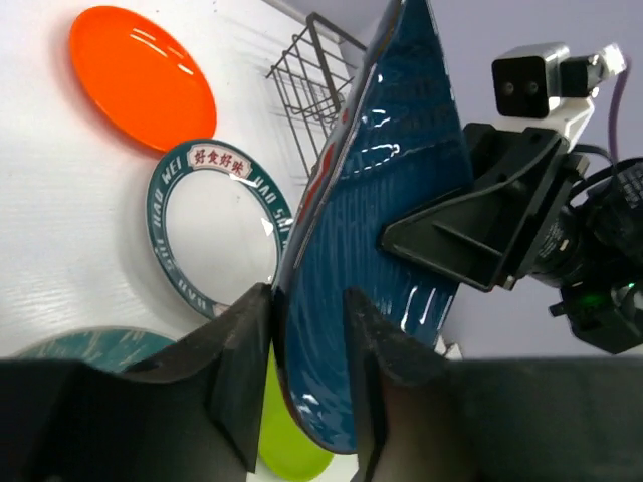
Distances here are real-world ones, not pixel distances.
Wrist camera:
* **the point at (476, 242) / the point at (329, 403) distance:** 12.0 centimeters
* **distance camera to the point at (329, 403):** 17.3 centimeters
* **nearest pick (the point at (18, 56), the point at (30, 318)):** the point at (30, 318)
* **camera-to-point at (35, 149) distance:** 28.6 centimeters
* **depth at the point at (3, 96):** 27.8 centimeters
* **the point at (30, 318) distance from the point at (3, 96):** 16.1 centimeters
